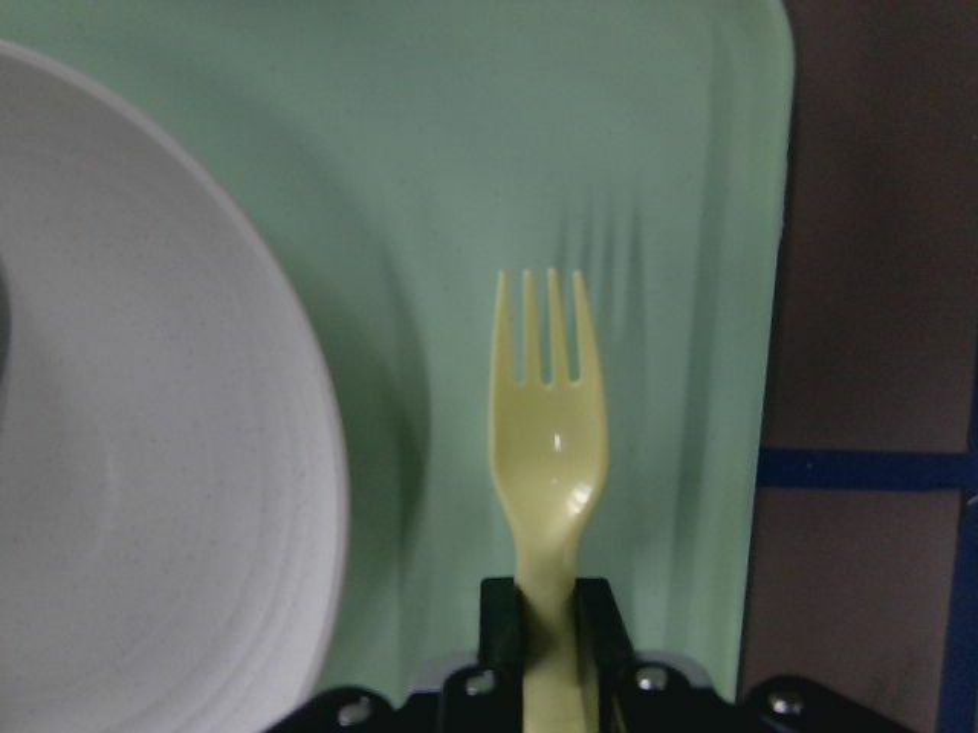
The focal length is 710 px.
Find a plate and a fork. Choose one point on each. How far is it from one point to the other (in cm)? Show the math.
Plate: at (174, 464), depth ≈ 17.4 cm
Fork: at (547, 423), depth ≈ 15.2 cm
Difference across the image ≈ 9.0 cm
Depth difference = 17.4 − 15.2 = 2.2 cm
Straight-line distance = √(difference across the image² + depth difference²) = √(9.0² + 2.2²) = 9.3 cm
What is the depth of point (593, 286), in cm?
17.3
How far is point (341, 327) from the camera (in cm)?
17.5
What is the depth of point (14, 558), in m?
0.179
